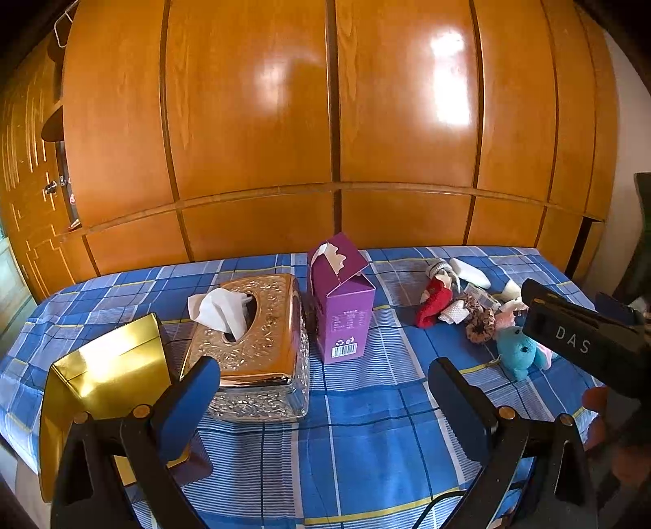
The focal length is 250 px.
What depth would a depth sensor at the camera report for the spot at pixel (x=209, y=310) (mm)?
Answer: About 229 mm from the camera.
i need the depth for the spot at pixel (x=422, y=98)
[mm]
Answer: It's roughly 431 mm from the lens.
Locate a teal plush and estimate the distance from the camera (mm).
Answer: (x=519, y=352), 270 mm
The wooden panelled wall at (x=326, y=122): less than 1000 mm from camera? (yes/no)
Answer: Yes.
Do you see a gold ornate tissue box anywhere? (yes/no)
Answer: Yes.
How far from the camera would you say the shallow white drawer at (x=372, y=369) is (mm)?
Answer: I can't spot any shallow white drawer.
